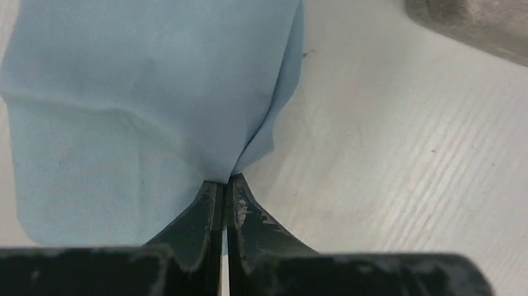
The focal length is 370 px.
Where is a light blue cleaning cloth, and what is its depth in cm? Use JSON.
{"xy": [152, 61], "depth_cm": 13.6}
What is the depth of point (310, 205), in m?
0.15
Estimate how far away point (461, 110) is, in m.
0.15
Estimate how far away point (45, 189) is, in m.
0.15
